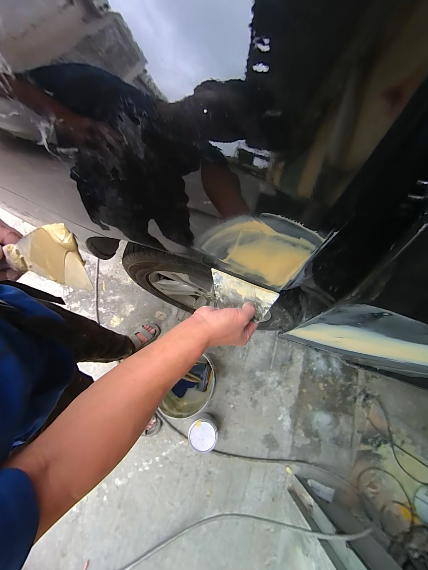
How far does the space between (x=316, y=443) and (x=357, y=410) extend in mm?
272

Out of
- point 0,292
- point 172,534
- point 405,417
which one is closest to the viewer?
point 0,292

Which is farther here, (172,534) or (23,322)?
(172,534)

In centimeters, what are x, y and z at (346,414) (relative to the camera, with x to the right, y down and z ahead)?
(66.2, 64.9, 102.6)

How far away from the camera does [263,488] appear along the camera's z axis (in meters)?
0.925

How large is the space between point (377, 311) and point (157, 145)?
0.282 metres

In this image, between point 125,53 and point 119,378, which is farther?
point 125,53

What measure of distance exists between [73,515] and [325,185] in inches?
63.68

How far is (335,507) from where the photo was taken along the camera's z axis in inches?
34.86

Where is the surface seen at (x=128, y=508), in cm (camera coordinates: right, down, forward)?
(-38.7, 101.6, 93.2)

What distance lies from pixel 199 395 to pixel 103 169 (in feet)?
3.416

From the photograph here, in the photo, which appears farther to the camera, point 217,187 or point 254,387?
point 254,387

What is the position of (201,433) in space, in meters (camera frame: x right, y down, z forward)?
(-0.058, 0.669, 0.924)

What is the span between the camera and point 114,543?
897 mm

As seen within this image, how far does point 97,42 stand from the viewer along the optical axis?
1.013 feet

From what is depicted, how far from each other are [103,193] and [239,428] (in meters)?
1.143

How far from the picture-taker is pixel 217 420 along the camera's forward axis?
101.4cm

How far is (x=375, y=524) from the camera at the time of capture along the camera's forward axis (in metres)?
0.847

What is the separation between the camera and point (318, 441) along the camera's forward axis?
985mm

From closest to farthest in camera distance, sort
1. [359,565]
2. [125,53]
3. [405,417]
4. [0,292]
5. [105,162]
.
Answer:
[105,162] → [125,53] → [0,292] → [359,565] → [405,417]

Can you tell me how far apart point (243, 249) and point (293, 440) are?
3.570 ft

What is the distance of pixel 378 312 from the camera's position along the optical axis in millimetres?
201

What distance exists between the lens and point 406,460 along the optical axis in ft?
3.158
